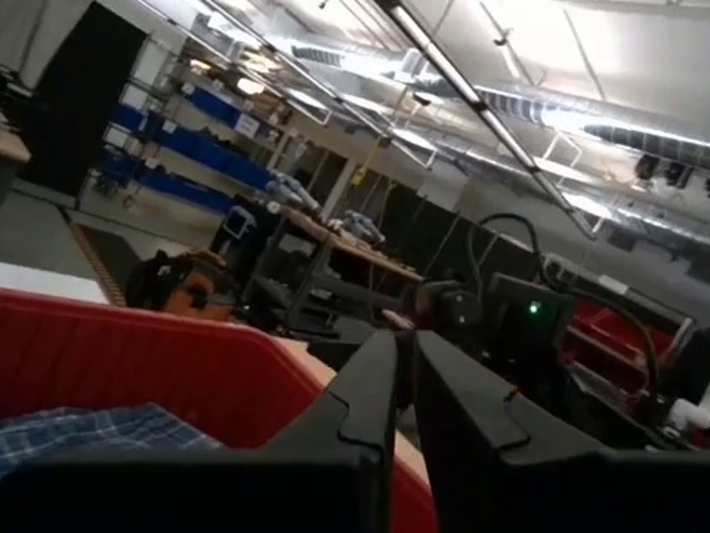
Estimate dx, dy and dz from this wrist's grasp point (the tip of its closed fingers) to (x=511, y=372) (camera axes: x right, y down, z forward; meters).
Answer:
(0.129, 0.076, 0.320)

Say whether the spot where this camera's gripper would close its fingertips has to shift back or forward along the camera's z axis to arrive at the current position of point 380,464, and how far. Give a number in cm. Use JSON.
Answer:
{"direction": "back", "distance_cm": 5.1}

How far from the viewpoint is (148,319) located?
558 millimetres

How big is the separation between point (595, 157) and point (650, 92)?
0.974 m

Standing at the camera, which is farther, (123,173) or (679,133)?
(123,173)

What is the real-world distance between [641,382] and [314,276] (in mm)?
2640

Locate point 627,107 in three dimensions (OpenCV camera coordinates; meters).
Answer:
(2.039, -1.188, 3.522)

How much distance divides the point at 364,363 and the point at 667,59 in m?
3.701

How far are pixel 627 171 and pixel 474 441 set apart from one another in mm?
4739

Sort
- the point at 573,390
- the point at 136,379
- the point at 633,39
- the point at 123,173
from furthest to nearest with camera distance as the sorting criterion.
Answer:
1. the point at 123,173
2. the point at 633,39
3. the point at 136,379
4. the point at 573,390

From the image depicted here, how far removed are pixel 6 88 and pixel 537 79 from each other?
143.80 inches

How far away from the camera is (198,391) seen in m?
0.625

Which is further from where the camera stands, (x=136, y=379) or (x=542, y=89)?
(x=542, y=89)

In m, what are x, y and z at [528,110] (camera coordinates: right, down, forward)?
(1.426, -1.279, 3.899)

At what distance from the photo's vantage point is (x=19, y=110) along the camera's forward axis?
2.686m

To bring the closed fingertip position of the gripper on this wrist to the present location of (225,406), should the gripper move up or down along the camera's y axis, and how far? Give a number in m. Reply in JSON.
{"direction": "down", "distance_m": 0.172}

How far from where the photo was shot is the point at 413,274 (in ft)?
15.434

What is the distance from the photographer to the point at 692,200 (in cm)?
376.7

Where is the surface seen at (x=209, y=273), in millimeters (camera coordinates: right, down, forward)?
(-853, 40, 2821)

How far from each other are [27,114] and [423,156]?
13.140ft

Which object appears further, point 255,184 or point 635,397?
point 255,184

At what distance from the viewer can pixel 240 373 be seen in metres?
0.655

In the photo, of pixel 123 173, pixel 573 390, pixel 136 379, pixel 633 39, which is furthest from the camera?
pixel 123 173

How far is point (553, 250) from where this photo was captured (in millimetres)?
4772

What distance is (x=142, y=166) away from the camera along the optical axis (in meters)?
4.874

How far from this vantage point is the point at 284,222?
12.474ft

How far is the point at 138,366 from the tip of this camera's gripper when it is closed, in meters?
0.535
